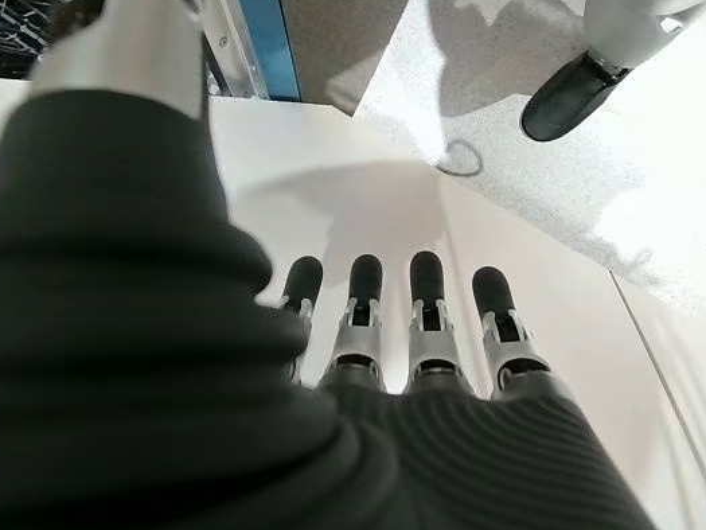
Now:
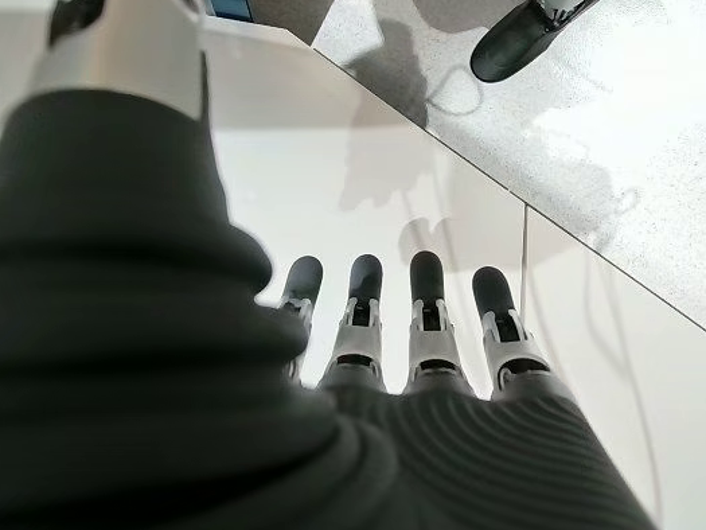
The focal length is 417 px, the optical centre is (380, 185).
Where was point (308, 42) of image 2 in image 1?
[350, 114]
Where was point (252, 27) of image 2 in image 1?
[299, 106]
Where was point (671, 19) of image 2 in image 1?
out of view
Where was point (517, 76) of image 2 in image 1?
[572, 131]
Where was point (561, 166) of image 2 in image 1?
[635, 224]
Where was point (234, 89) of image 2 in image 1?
[307, 173]
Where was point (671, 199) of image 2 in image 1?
out of view
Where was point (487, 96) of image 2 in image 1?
[542, 155]
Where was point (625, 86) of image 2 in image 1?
[696, 136]
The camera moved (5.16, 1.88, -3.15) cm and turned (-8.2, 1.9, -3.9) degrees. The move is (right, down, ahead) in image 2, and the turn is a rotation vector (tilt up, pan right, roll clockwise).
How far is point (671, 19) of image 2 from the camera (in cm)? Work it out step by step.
In image 1: out of view, so can't triangulate
Estimated depth ~ 50.3 cm
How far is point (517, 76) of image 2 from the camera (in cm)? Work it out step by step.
In image 1: (572, 131)
Lens distortion: small
Without the rotation = (572, 131) rotated by (8.2, -1.9, 3.9) degrees = (566, 83)
Disparity in x = 566 - 517 = 49 px
Pixels from centre = 566 - 380 = 186 px
Depth = (focal length * move right - pixels from centre * move ahead) / disparity = (417 * 5.16 - 186 * (-3.15)) / 49 = (2151.72 - (-585.9)) / 49 = 2737.62 / 49 = 55.9 cm
